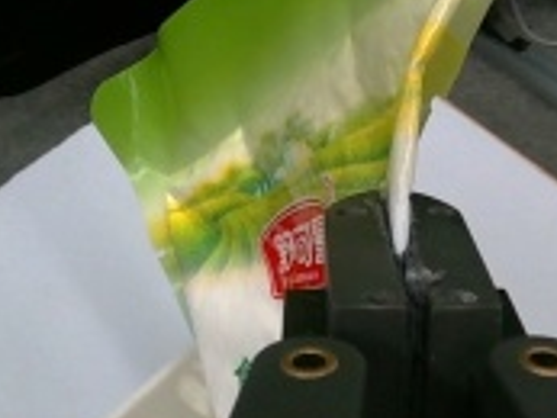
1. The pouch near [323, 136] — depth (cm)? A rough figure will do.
Approximately 14 centimetres.
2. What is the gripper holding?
a green and white plastic package
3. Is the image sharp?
no, it's low-resolution and a bit blurry
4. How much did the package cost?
can't tell from the photo
